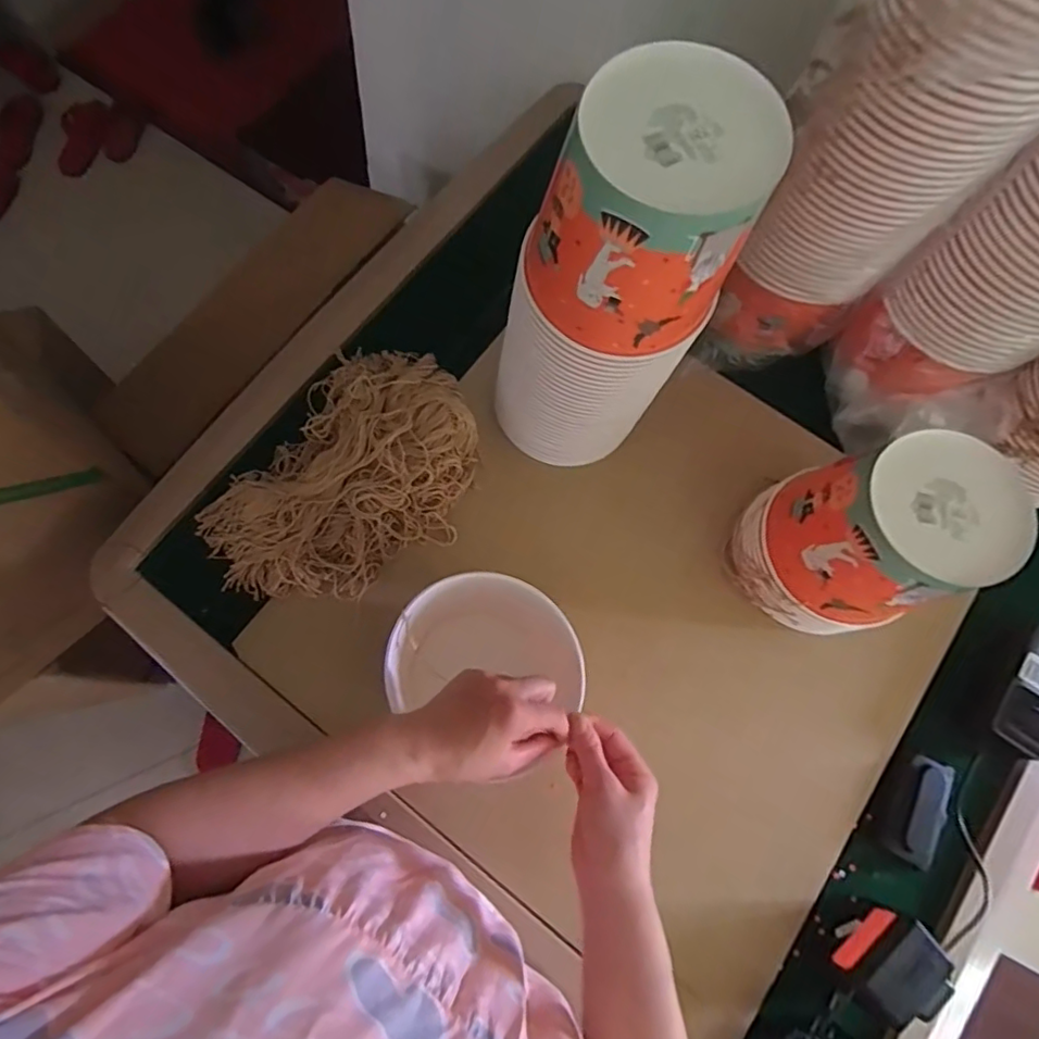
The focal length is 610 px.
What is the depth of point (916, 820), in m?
0.574
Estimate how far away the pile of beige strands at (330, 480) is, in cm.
64.9
